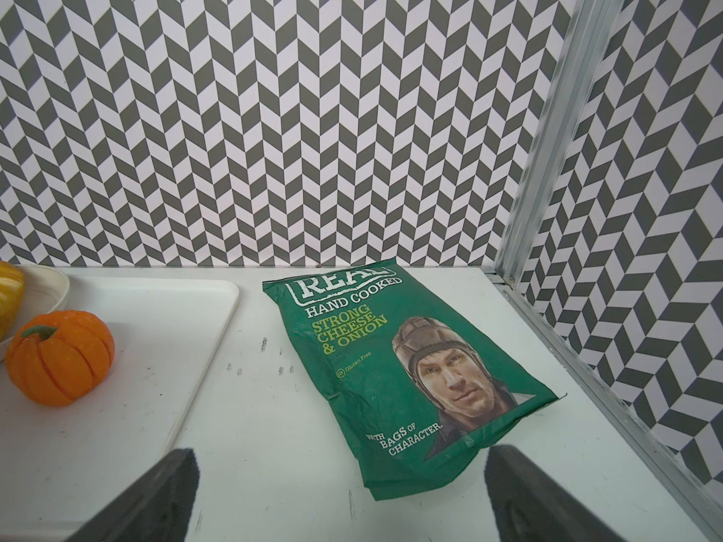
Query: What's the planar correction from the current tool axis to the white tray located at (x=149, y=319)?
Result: left 211 mm, down 110 mm
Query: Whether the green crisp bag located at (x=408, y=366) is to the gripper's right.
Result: yes
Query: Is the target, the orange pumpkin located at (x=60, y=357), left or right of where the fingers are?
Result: left
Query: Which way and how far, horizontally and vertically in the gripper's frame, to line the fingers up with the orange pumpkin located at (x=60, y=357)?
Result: left 213 mm, down 70 mm
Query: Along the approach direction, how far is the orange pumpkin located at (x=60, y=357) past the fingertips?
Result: 127 mm
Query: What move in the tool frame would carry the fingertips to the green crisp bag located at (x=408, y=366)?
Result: right 70 mm, down 90 mm, forward 144 mm
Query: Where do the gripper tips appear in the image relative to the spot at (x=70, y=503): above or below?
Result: above
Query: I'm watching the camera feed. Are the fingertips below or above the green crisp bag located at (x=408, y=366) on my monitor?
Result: below
